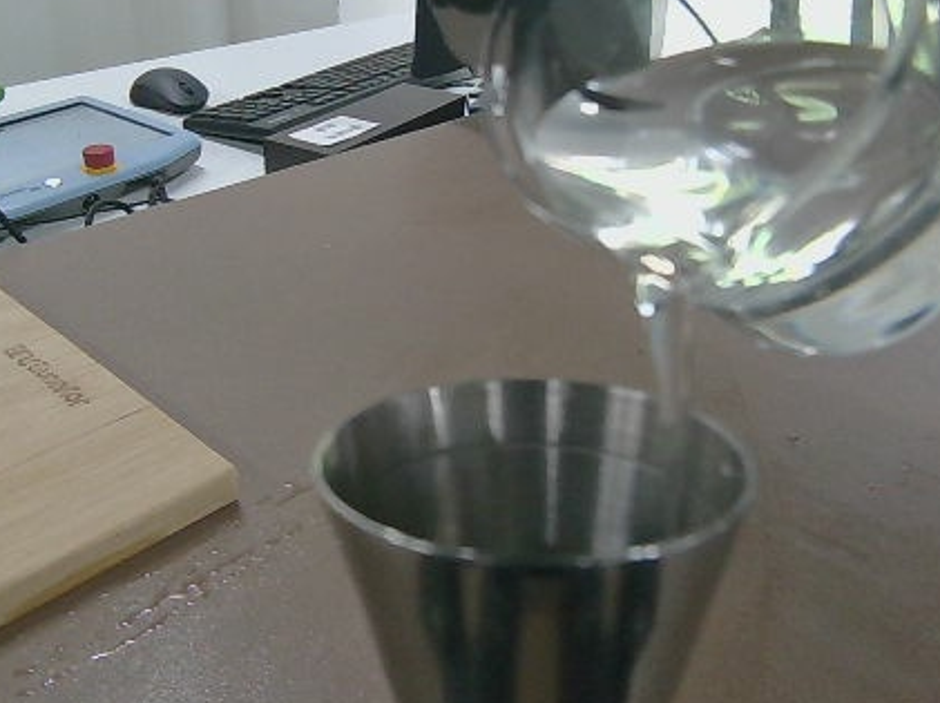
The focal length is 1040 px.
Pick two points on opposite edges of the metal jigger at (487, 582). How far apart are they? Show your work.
True size ~ 3.7 cm
Endpoints: (356, 582), (720, 582)
Size in pixels = 720 - 356 = 364 px
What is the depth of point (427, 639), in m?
0.10
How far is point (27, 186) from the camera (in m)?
0.94
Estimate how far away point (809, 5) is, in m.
0.12
